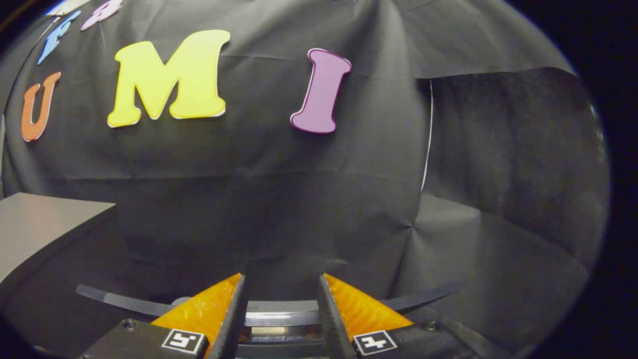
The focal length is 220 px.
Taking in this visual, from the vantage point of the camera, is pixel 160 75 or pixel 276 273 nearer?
pixel 160 75

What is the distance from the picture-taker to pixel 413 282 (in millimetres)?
527

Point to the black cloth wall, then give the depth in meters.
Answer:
(281,203), 0.540 meters

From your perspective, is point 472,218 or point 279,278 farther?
point 279,278

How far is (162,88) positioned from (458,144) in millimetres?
753

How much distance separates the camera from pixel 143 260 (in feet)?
1.403

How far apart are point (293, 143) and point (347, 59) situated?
0.311 m

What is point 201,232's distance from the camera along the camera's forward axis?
19.14 inches

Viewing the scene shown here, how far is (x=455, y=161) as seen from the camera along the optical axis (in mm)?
496

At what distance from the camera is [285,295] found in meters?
0.533

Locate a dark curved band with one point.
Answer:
(118, 297)

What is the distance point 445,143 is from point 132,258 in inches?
37.68

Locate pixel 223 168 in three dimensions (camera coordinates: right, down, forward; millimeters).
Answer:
(-222, -32, 483)

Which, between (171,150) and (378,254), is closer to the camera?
(171,150)

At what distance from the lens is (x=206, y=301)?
3.57 inches

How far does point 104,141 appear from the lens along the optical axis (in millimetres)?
356

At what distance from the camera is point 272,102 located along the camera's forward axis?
487 millimetres

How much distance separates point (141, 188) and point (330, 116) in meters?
0.526

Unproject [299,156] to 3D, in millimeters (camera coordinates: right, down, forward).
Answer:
(-47, -63, 535)
